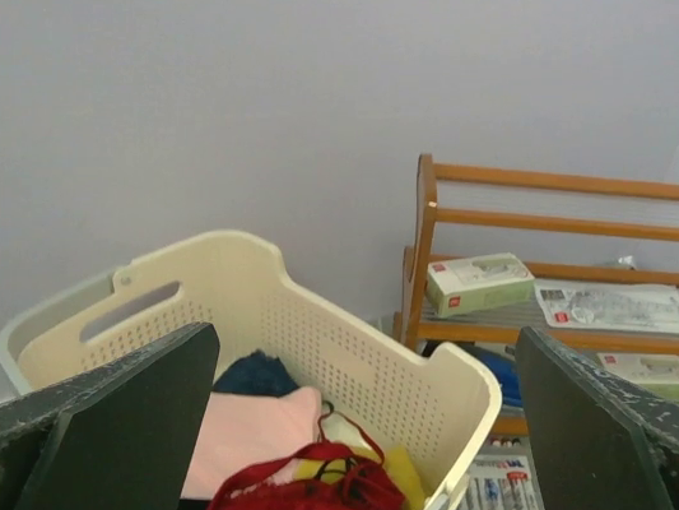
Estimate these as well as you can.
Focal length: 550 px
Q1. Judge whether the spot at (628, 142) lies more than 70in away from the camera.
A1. nope

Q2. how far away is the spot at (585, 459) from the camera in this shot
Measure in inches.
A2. 3.6in

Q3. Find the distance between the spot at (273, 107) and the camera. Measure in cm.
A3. 60.9cm

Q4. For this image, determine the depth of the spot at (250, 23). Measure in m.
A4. 0.557m

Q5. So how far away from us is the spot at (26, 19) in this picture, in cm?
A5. 49.6cm

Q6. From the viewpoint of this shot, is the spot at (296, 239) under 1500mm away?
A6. yep

